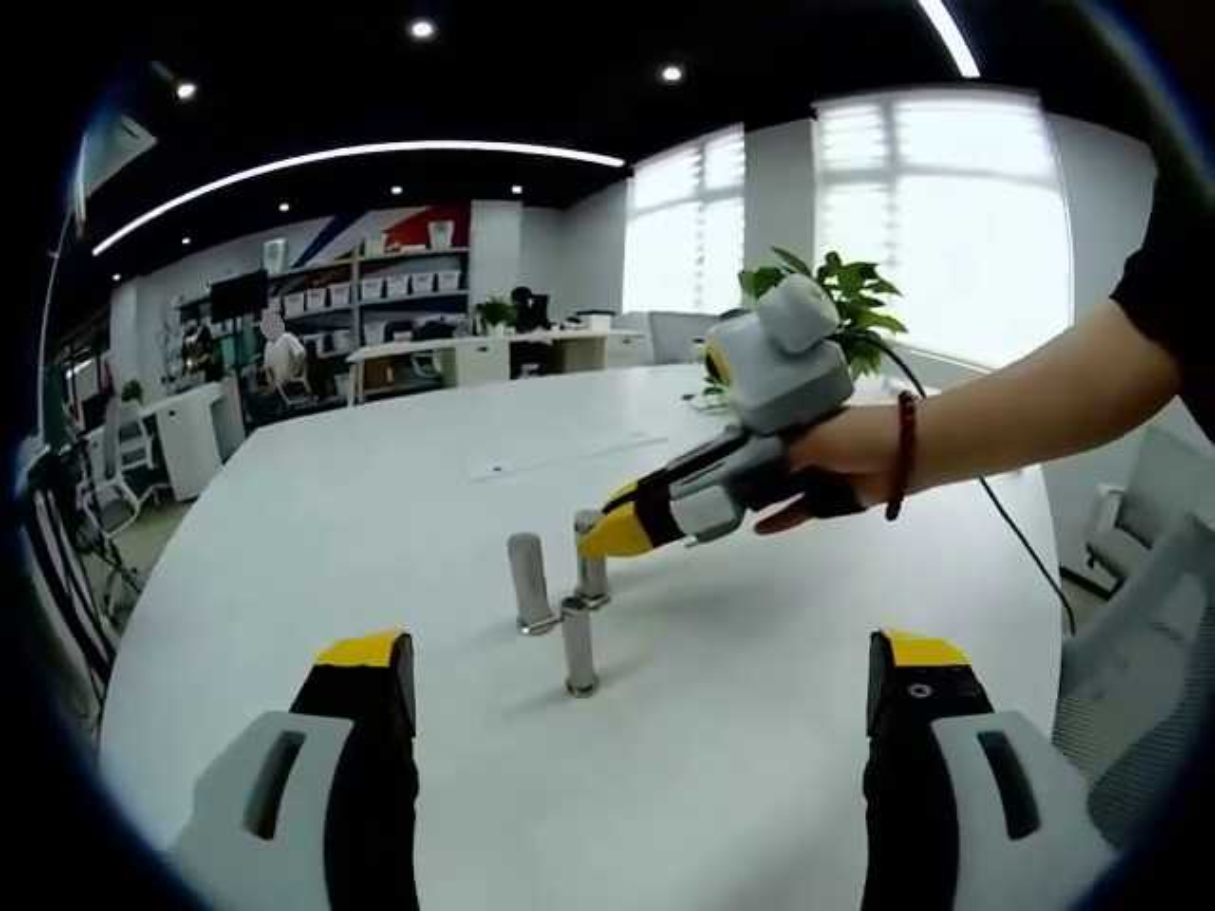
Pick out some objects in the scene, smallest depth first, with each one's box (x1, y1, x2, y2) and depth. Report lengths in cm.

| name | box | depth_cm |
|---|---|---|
| silver metal cylinder | [562, 598, 598, 698] | 18.9 |
| silver metal cylinder | [507, 531, 560, 636] | 23.2 |
| silver metal cylinder | [575, 511, 609, 609] | 25.9 |
| green potted plant | [738, 247, 907, 378] | 69.3 |
| white desk | [347, 328, 651, 406] | 271.8 |
| green potted plant | [475, 296, 516, 334] | 315.6 |
| white window blind | [625, 125, 744, 315] | 354.6 |
| white storage bin | [328, 283, 351, 307] | 368.0 |
| white storage bin | [437, 270, 461, 292] | 447.3 |

